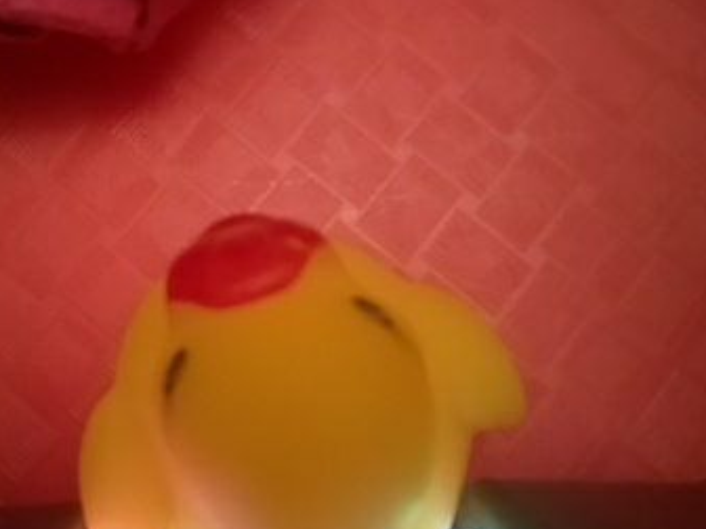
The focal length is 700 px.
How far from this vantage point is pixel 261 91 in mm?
75

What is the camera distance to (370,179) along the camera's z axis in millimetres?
75

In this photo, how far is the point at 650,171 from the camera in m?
0.081

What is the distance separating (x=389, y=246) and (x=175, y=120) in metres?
0.027

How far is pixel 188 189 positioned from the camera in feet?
0.237

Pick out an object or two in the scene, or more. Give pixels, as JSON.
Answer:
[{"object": "yellow duck", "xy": [305, 441]}]

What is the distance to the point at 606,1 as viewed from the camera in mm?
83

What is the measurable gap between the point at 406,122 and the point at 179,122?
0.96 inches

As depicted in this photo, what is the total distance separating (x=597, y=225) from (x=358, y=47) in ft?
0.106

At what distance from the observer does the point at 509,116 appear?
0.079 m

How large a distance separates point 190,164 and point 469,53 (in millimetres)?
33

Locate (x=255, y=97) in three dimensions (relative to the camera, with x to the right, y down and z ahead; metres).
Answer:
(-0.010, -0.018, 0.075)

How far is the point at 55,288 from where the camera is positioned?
69 mm

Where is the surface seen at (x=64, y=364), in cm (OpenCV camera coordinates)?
(-3.0, 1.0, 6.8)

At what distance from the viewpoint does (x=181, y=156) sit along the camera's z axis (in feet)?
0.239
